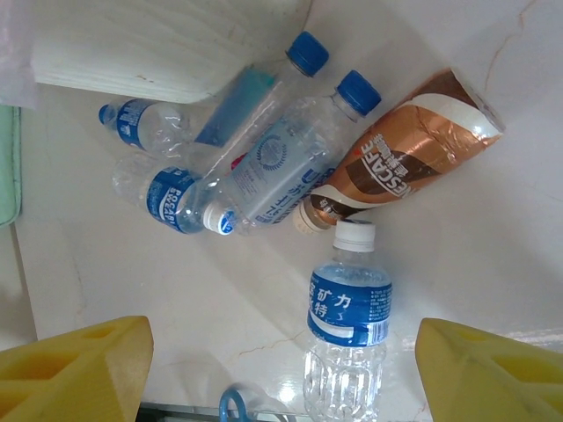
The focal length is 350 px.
### I want to know how far the white cap @ (x=355, y=236) is from the camera. Measure in centimetres. Tell me briefly.
The white cap @ (x=355, y=236) is at a depth of 25.5 cm.

### What is the depth value of pixel (x=544, y=233)? Measure in centimetres. Tell me briefly.
The z-distance from the camera to pixel (x=544, y=233) is 23.0 cm.

### Give me the range from the camera to pixel (x=74, y=223). Measure in centimetres. Tell me briefly.
Measured from the camera, pixel (x=74, y=223) is 55.3 cm away.

